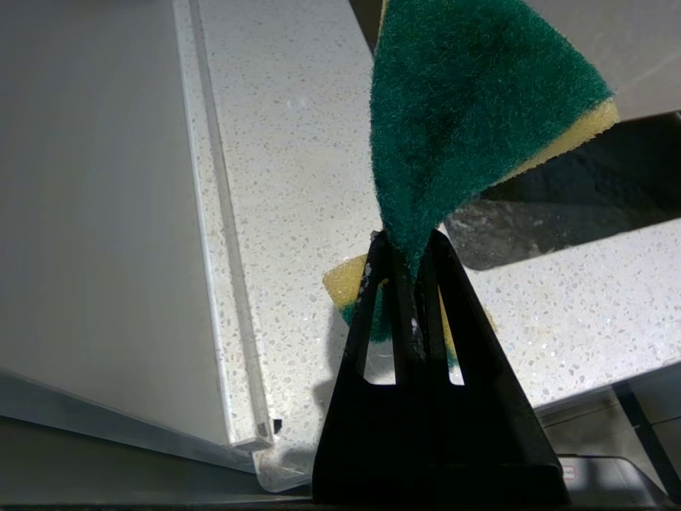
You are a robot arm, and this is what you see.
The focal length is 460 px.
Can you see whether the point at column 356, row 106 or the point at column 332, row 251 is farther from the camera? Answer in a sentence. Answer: The point at column 356, row 106 is the more distant one.
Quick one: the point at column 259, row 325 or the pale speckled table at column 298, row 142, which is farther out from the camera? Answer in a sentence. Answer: That would be the pale speckled table at column 298, row 142.
